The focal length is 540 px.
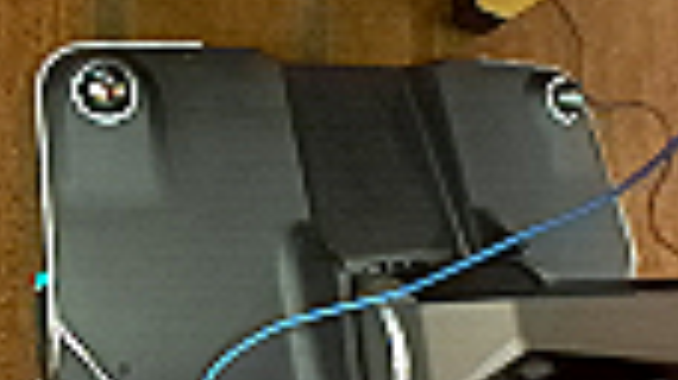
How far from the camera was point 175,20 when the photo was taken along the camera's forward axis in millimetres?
803

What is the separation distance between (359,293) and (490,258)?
154mm

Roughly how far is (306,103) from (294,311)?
23.2 centimetres

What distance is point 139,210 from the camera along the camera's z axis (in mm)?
440

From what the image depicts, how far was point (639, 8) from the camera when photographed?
53.15 inches

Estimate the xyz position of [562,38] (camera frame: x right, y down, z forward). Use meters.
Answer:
(0.458, -0.313, 1.205)

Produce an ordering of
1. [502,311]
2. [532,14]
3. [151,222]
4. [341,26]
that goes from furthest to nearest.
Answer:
[532,14], [341,26], [151,222], [502,311]

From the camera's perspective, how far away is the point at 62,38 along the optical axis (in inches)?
28.12

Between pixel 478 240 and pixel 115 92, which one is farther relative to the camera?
pixel 478 240

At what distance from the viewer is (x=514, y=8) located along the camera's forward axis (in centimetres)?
100.1

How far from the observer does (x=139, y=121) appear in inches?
18.07

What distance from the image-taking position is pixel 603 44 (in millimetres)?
1263

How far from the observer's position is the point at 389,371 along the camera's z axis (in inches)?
15.83

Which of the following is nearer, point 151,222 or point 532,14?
point 151,222

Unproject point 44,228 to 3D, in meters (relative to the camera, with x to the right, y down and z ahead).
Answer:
(-0.248, 0.032, 0.429)

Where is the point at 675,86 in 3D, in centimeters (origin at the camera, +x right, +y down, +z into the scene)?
(76.6, -23.6, 135.4)

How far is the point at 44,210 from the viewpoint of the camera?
1.339 feet

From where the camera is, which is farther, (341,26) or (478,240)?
(341,26)

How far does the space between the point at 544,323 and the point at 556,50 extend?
3.296ft

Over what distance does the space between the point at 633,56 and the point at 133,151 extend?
1215 mm

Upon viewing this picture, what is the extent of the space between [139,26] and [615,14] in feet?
3.462

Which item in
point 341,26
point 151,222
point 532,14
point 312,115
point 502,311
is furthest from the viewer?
point 532,14

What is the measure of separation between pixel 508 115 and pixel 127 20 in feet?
1.755
